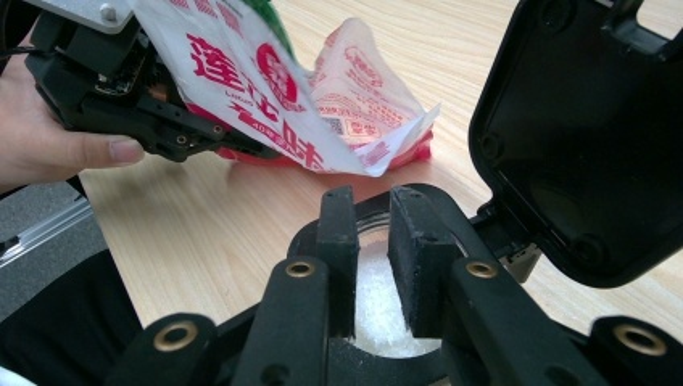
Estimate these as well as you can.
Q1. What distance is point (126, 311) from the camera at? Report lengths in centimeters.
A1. 32.1 centimeters

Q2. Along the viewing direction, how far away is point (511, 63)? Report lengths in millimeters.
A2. 116 millimeters

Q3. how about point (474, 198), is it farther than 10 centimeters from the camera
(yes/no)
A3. yes

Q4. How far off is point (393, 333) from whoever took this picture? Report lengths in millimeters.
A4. 121 millimeters

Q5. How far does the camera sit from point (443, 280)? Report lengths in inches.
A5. 3.1 inches

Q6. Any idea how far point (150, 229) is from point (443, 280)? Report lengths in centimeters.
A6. 26.2 centimeters

